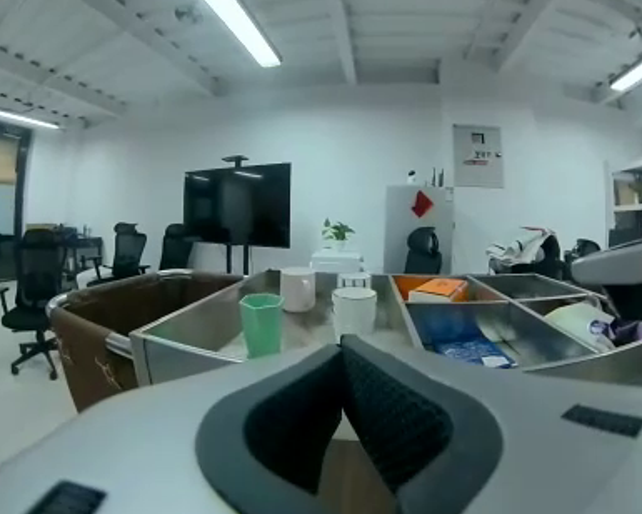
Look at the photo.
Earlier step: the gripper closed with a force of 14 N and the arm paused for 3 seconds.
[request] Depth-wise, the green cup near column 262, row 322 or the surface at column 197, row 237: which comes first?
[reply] the green cup near column 262, row 322
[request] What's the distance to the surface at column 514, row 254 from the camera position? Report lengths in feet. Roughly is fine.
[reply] 4 ft
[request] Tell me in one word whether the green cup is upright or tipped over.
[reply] Upright
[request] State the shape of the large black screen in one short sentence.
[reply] The screen is rectangular.
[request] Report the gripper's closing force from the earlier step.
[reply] 14 N
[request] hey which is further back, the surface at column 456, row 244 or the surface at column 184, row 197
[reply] the surface at column 184, row 197
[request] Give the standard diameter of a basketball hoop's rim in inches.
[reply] 18 inches
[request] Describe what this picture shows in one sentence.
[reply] A gripper is in front of metal compartments holding cups and other items, in an office with black chairs, a large screen and a potted plant.
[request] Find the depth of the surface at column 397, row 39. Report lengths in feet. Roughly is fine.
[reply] 5 ft
